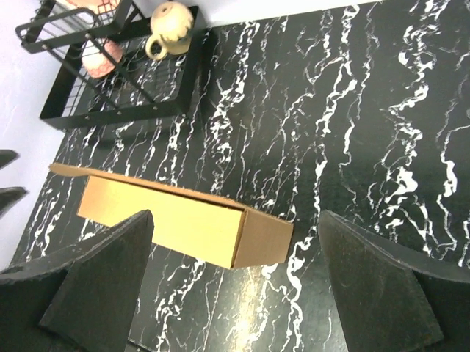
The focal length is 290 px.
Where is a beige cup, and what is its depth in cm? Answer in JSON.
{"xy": [169, 22], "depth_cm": 62.7}
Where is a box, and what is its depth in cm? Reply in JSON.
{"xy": [183, 224], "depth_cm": 32.1}
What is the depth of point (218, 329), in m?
0.45
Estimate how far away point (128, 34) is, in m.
0.77
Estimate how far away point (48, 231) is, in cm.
69.7
